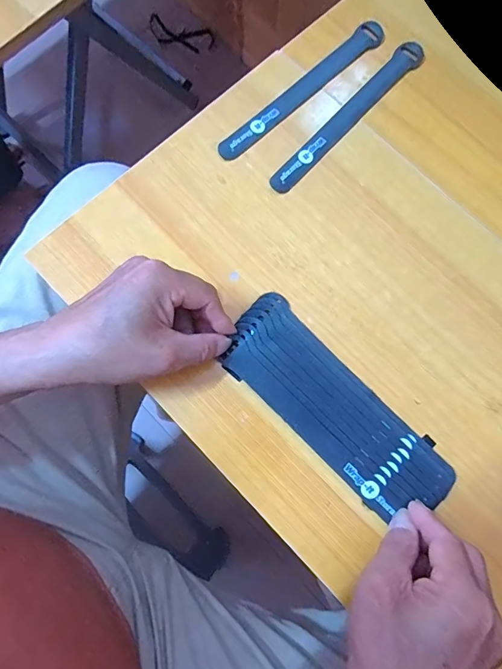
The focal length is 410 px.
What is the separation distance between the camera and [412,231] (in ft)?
1.15

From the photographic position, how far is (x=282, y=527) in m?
0.30

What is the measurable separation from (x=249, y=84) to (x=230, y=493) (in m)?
0.66

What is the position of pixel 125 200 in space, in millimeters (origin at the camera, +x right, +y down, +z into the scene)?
(-105, -113, 348)

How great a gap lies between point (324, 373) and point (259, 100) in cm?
25.1

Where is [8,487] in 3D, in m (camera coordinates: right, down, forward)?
(-0.205, 0.130, 0.351)

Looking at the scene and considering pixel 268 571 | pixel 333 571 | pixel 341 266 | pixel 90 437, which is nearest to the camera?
pixel 333 571

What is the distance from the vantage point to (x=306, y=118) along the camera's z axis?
1.223ft

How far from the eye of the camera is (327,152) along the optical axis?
14.44 inches

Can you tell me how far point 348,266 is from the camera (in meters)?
0.34

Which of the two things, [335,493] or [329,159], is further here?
[329,159]

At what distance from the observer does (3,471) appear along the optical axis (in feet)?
1.14

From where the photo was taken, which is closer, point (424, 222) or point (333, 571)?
point (333, 571)

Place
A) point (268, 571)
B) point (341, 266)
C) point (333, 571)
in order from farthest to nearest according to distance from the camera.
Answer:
1. point (268, 571)
2. point (341, 266)
3. point (333, 571)

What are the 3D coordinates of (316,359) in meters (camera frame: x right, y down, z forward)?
(0.052, 0.020, 0.327)

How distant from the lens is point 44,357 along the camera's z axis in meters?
0.25

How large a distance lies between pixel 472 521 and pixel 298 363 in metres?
0.17

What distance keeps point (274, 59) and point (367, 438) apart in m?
0.35

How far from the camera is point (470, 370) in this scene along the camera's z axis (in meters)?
0.33

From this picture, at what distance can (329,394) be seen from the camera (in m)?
0.32

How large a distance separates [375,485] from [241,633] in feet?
0.69

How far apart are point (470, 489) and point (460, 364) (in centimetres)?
9.4

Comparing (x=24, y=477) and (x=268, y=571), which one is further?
(x=268, y=571)
